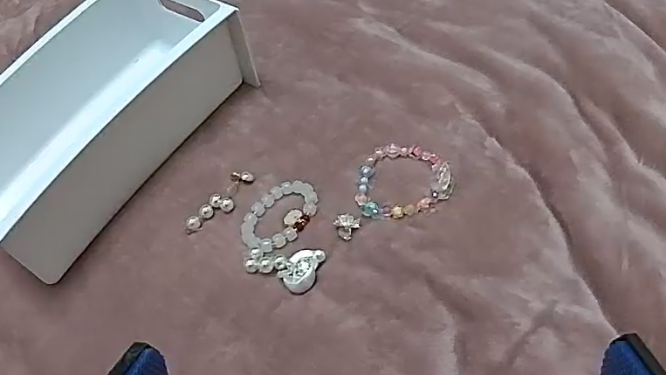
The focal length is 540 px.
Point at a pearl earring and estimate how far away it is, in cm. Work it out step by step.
Location: (223, 200)
Opposite edges: (192, 233), (250, 171)
Size in the image = √((250 − 192)² + (233 − 171)²) = 85 px
True size ≈ 7.3 cm
Distance from the camera = focal length × true size / size in the image = 540 × 7.3 / 85 = 46.4 cm
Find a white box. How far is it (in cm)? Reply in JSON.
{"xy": [64, 169], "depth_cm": 35.8}
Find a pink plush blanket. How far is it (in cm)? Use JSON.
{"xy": [665, 149], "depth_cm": 40.7}
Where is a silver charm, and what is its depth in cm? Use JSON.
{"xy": [301, 267], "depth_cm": 38.7}
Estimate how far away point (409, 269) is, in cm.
37.4
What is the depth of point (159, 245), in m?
0.417
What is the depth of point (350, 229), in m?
0.403
